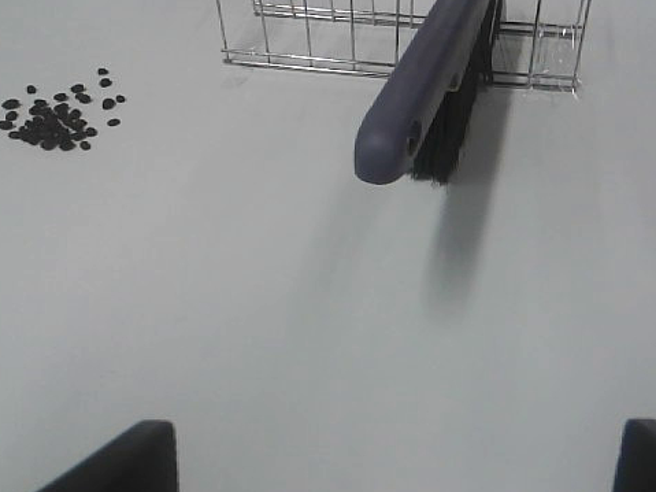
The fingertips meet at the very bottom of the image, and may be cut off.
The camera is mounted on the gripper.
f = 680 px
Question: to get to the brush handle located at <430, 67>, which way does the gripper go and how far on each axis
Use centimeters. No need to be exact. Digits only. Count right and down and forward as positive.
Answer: [2, -5, 28]

